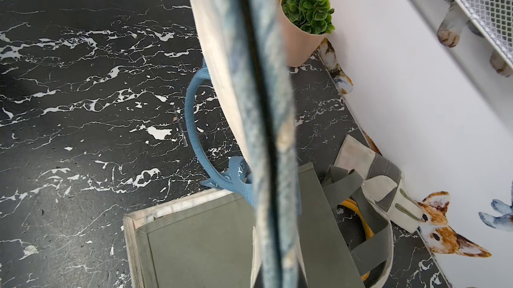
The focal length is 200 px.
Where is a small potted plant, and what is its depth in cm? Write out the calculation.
Location: (305, 5)
Endpoints: (282, 24), (331, 17)
Apparent size = sqrt((331 - 282)^2 + (24 - 17)^2) = 49 px
Actual size: about 11.3 cm
Depth = focal length * actual size / apparent size = 200 * 11.3 / 49 = 46.1 cm
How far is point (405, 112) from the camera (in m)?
0.493
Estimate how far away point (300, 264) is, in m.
0.068
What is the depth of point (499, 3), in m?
0.253
